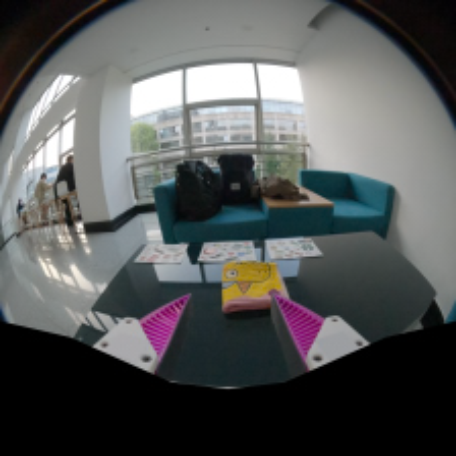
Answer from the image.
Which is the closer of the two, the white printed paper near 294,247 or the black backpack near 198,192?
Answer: the white printed paper
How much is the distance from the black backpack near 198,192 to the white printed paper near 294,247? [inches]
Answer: around 25.8 inches
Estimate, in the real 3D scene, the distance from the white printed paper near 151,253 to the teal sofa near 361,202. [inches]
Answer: around 68.5 inches
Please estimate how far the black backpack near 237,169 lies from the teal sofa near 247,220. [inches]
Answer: around 21.4 inches
